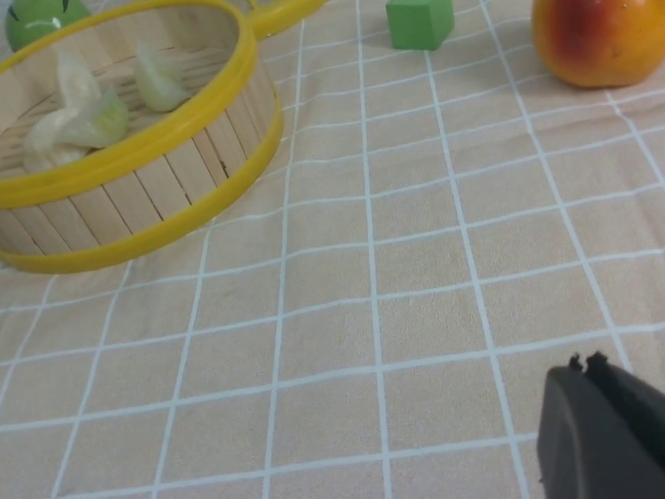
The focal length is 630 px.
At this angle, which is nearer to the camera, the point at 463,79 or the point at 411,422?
the point at 411,422

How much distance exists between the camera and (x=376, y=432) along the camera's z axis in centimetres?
25.3

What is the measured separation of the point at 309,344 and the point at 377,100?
209mm

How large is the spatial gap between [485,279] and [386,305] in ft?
0.159

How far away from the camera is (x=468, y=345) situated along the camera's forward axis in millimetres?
272

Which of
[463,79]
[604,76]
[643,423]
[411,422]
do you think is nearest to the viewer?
[643,423]

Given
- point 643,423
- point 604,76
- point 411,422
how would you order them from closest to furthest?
point 643,423, point 411,422, point 604,76

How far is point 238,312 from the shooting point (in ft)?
1.060

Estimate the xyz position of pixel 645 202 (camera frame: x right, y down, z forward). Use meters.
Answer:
(0.151, -0.023, 0.305)

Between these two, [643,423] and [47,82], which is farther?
[47,82]

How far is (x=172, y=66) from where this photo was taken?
47.2 cm

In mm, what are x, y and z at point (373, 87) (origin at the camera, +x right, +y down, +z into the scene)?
(29, -116, 452)

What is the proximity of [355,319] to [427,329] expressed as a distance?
0.036 m

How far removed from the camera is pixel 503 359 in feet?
0.860

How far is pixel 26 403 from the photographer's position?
0.316 metres

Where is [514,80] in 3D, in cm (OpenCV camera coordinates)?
(11.7, -10.9, 40.9)

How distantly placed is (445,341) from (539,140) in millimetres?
149

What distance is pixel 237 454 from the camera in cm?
26.3

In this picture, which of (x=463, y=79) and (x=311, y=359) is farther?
(x=463, y=79)

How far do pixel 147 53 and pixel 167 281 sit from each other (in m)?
0.190

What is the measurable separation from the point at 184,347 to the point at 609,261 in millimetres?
206

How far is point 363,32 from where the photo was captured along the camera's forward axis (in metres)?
0.522

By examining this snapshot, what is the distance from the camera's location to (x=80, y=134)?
0.412 meters
